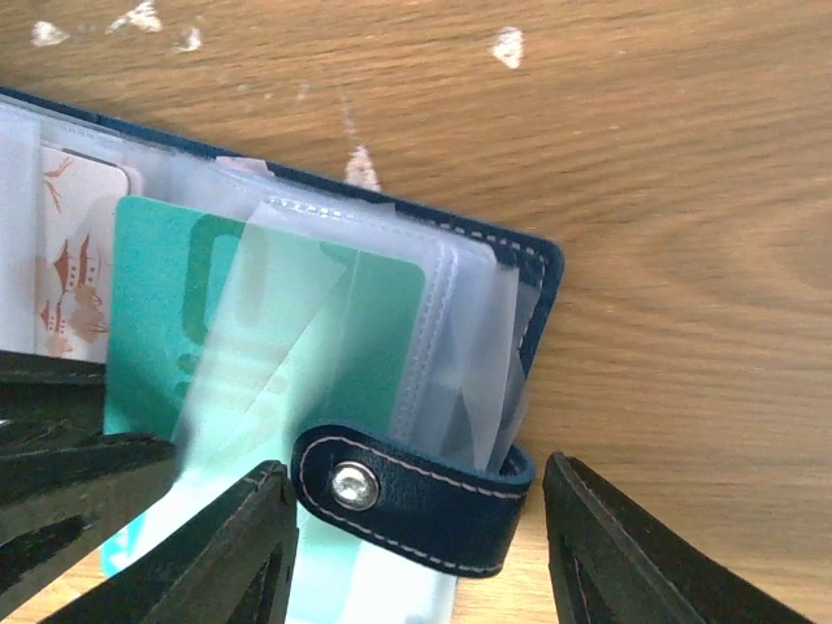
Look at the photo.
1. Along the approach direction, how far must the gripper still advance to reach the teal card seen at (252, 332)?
About 0.009m, forward only.
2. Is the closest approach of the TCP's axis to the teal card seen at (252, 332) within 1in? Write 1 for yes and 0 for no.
0
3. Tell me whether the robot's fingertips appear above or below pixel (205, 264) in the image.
The robot's fingertips appear below pixel (205, 264) in the image.
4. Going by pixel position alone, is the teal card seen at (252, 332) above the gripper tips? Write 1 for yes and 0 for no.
1.
